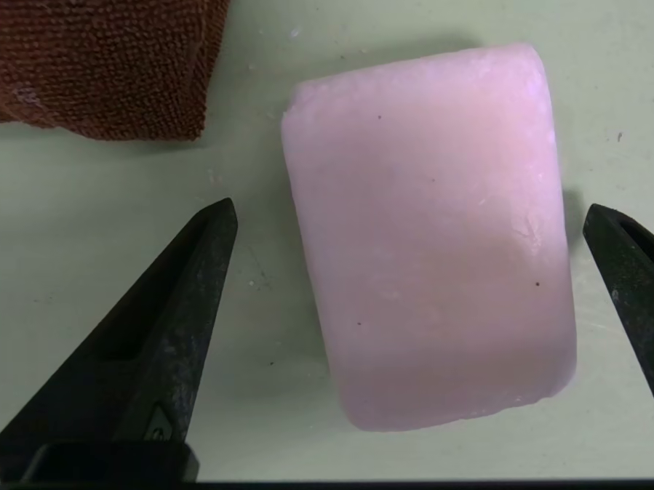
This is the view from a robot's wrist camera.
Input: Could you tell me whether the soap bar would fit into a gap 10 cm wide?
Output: Yes.
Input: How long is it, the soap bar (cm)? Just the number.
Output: 8.4
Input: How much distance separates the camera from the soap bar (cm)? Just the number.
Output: 10.3
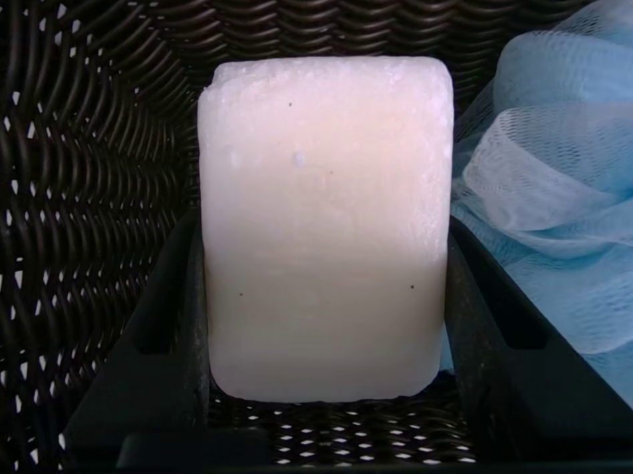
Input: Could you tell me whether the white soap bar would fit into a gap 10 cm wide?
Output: Yes.
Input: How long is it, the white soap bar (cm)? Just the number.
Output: 8.8
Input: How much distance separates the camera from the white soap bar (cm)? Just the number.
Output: 10.5
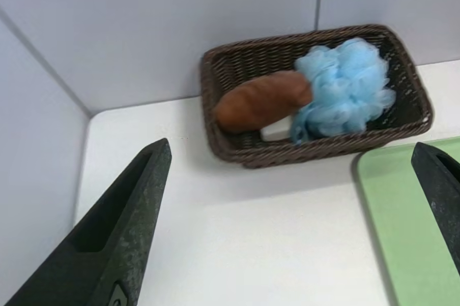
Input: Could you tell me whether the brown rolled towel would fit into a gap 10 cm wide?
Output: Yes.
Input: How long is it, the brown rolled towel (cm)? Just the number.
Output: 13.3
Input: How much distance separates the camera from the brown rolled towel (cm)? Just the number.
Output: 43.2
